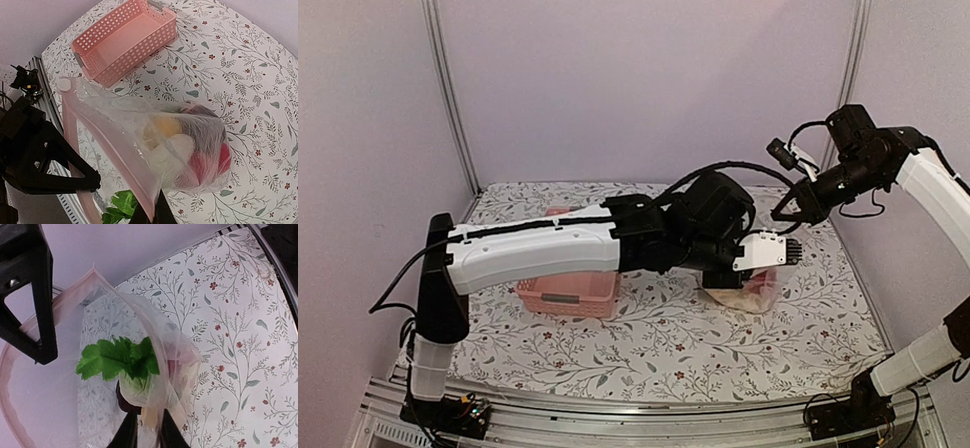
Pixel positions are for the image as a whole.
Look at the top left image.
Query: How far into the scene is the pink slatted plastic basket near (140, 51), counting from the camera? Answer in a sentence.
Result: The distance between the lens and the pink slatted plastic basket near (140, 51) is 16.0 inches.
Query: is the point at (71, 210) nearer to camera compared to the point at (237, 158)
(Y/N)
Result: N.
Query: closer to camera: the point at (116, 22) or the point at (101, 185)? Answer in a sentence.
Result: Comparing the point at (116, 22) with the point at (101, 185), the nearer to the camera is the point at (101, 185).
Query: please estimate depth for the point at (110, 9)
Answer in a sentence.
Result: From the look of it, the point at (110, 9) is 23.1 inches from the camera.
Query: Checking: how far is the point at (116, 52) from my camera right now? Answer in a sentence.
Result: Along the camera's viewing axis, the point at (116, 52) is 19.1 inches out.
